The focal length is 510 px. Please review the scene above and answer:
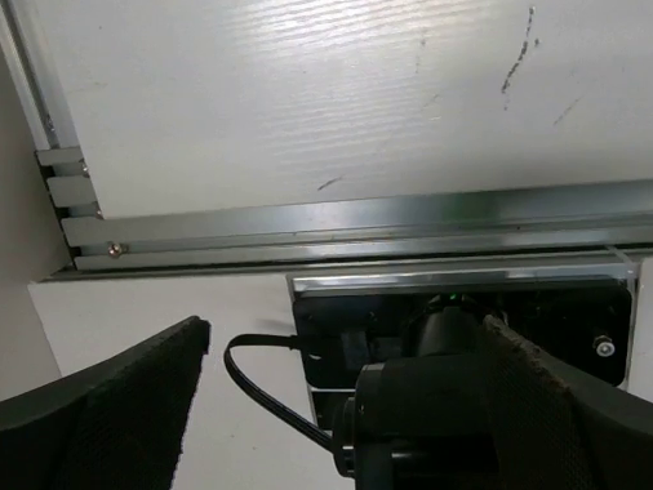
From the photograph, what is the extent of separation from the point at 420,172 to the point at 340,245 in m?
0.066

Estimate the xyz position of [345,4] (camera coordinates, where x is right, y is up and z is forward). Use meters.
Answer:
(0.010, 0.121, 0.259)

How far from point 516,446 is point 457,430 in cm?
7.3

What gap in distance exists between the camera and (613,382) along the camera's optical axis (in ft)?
0.959

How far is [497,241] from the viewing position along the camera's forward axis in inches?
11.30

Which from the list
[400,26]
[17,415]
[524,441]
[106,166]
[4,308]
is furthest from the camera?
[4,308]

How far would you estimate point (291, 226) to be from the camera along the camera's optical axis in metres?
0.312

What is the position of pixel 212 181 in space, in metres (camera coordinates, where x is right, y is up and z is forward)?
(-0.068, 0.038, 0.313)

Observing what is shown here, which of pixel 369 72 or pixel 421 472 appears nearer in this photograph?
pixel 421 472

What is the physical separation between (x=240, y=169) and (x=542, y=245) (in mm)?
181

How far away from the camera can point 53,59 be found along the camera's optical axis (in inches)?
12.13

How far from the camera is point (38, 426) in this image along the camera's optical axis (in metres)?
0.076

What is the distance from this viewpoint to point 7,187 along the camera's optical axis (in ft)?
1.148

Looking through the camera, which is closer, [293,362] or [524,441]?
[524,441]

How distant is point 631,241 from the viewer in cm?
26.9

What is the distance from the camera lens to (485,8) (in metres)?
0.245

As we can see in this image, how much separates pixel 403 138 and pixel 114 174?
7.15 inches

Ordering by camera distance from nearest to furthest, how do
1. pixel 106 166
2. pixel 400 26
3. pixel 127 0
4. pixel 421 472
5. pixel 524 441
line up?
1. pixel 524 441
2. pixel 421 472
3. pixel 400 26
4. pixel 127 0
5. pixel 106 166

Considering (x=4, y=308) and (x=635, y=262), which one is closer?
(x=635, y=262)

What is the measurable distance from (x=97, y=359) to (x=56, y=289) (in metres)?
0.058

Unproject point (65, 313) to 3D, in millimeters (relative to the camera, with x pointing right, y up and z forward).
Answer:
(-184, -49, 367)

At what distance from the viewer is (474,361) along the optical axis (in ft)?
0.638

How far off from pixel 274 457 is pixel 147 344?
28.8cm
